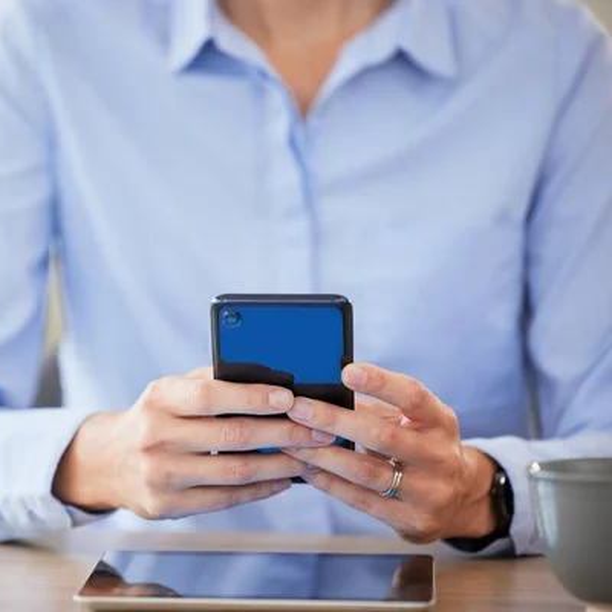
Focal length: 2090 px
Find the distance between the wristwatch and the camera.

Roughly 118cm from the viewpoint.

I need to know if the smartphone is closer than 50cm to the camera.

No

How much distance separates the camera from point (594, 395)?

Around 135cm.

Say the depth of point (78, 384).

It's 145cm away.

Checking: how far is point (464, 153) from my camera right now?

It's 140cm away.

Need depth of point (156, 484) from the camera.

114cm.

